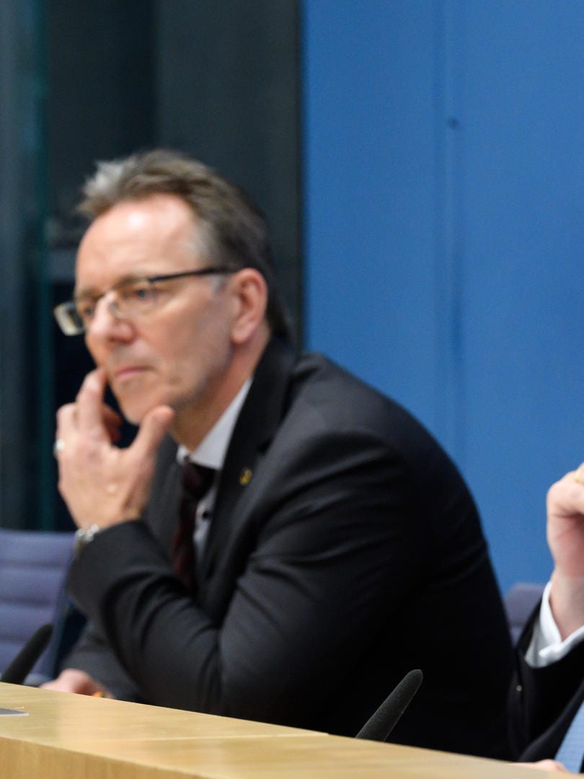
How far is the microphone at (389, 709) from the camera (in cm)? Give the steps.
Edge pixels: (421, 670), (366, 740)
Real span parallel to the image plane ~ 6.3 cm
Span in pixels = sqrt((421 - 366)**2 + (740 - 670)**2) = 89 px
Focal length ~ 5940 px
Depth = focal length * real span / span in pixels = 5940 * 6.3 / 89 = 420.5 cm
